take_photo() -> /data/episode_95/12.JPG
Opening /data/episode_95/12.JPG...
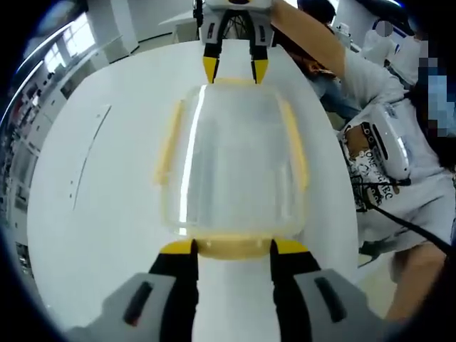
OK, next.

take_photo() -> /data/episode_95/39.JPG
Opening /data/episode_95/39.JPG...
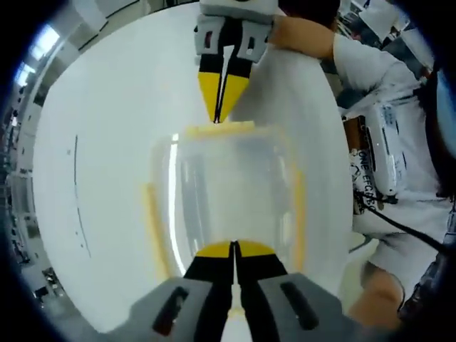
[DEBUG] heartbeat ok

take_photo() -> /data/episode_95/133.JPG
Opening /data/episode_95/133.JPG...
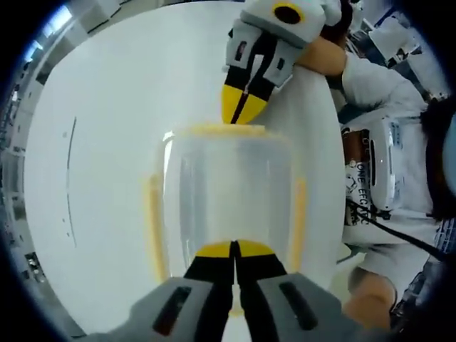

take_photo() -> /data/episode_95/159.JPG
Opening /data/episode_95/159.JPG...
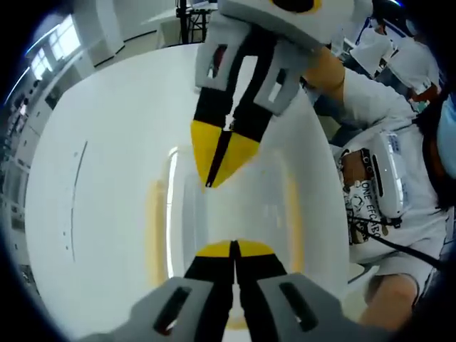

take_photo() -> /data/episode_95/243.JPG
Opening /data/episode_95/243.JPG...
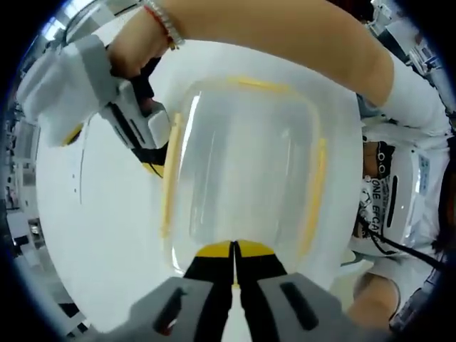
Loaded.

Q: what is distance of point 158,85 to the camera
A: 20.6 cm
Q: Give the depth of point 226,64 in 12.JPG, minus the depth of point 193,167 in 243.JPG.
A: 14.8 cm
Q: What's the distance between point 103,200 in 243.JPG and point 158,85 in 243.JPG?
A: 23.4 cm
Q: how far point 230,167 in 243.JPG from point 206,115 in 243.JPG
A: 8.2 cm
